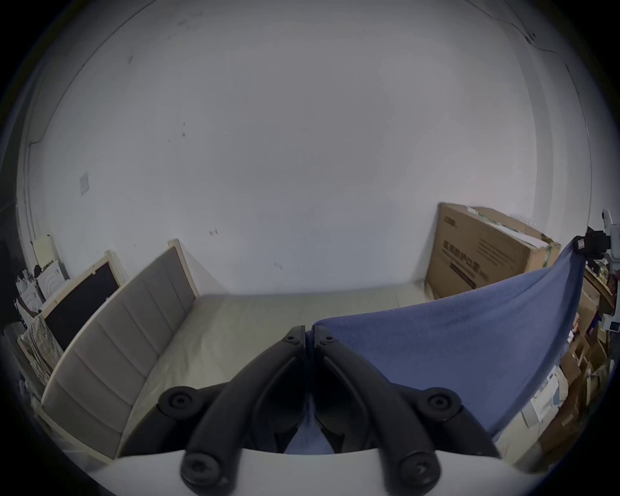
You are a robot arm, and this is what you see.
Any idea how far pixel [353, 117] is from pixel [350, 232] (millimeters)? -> 568 millimeters
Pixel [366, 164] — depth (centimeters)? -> 77.8 centimeters
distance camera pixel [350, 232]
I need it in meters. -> 0.917 meters
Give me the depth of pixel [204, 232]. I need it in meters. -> 0.898 meters
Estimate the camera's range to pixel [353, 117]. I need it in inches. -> 26.8 inches
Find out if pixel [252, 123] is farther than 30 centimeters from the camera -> Yes
